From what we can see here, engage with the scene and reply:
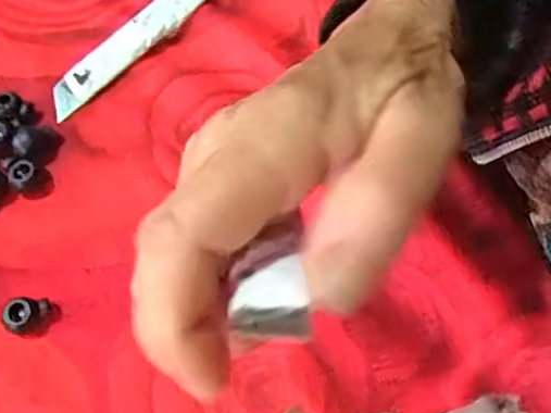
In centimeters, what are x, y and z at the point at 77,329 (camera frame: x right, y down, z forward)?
(-8.4, 5.2, 28.0)

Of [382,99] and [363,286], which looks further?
[382,99]

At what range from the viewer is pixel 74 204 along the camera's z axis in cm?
29.7

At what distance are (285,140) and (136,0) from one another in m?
0.213

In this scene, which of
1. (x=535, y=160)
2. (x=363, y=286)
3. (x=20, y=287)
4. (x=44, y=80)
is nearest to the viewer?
(x=363, y=286)

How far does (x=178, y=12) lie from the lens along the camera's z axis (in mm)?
328

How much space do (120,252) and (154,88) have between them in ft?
0.270

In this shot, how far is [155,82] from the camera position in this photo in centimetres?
31.8

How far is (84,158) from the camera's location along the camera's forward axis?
305 millimetres

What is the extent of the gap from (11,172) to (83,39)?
0.082 m

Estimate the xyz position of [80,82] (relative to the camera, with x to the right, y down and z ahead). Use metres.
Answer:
(-0.094, -0.060, 0.318)

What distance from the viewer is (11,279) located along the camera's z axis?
0.287m

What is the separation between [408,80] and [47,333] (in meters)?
0.191

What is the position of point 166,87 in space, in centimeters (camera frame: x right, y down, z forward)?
(-5.2, -5.7, 31.6)

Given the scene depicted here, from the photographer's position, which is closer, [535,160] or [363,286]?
[363,286]

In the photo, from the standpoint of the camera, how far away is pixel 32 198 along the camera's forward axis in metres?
0.298

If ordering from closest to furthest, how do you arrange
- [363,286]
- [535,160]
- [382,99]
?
[363,286]
[382,99]
[535,160]

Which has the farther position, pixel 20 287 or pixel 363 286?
pixel 20 287

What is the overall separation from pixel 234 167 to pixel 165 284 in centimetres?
3.0

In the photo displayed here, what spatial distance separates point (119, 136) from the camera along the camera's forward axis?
0.309 meters

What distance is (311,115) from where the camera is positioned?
156 millimetres

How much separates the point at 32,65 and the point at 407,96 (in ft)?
0.748

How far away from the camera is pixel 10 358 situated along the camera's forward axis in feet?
0.912
